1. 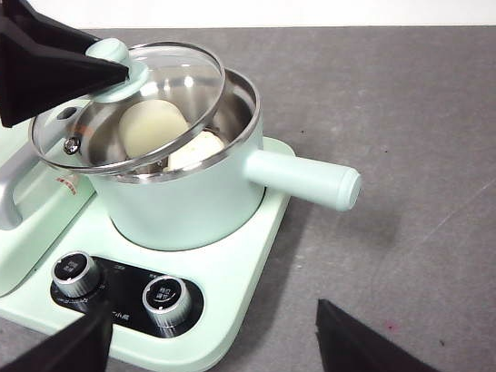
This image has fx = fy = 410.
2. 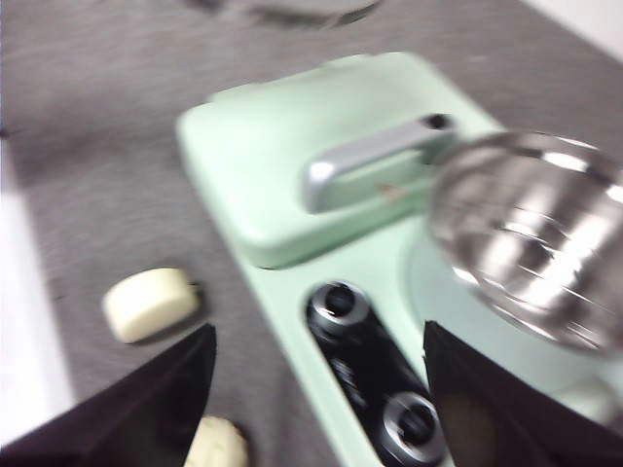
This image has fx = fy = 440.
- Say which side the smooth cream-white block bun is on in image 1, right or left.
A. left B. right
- A
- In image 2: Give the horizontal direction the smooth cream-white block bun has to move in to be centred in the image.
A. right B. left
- A
